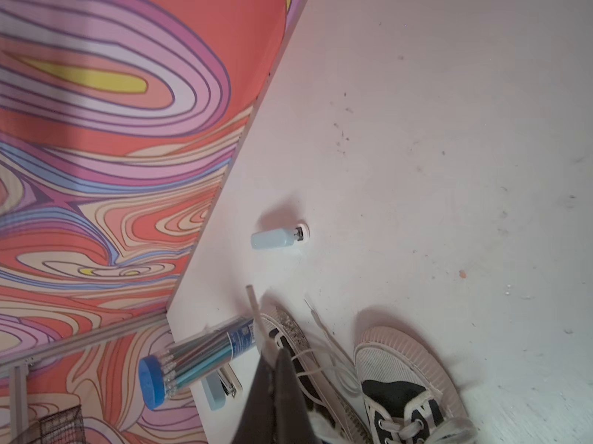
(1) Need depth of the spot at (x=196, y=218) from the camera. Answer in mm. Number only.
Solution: 622
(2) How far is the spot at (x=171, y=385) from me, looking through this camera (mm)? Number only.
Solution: 358
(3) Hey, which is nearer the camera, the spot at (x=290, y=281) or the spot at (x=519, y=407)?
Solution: spot at (x=519, y=407)
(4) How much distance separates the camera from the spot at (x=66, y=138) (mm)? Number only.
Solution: 355
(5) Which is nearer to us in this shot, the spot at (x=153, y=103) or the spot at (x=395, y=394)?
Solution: spot at (x=395, y=394)
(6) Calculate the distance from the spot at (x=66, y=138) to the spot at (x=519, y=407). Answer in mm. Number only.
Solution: 630
